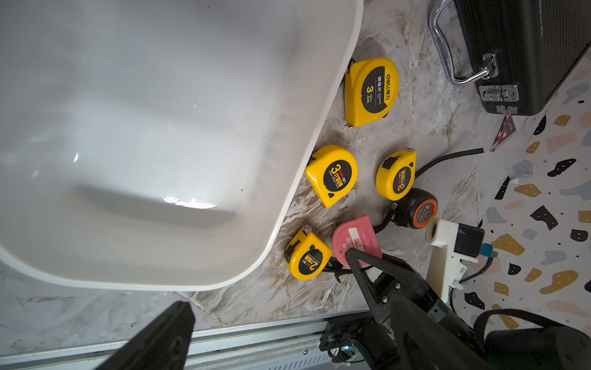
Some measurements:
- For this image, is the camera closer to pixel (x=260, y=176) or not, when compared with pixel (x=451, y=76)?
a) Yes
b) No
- a
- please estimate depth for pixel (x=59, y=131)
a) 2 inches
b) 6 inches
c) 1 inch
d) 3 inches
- b
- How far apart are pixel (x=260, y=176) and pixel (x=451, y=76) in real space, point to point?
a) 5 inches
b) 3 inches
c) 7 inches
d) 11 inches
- d
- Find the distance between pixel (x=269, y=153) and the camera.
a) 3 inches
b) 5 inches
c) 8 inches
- c
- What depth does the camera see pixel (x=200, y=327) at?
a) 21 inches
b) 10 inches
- b
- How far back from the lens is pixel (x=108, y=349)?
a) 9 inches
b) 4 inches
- a
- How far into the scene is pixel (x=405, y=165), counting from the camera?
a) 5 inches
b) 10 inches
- b
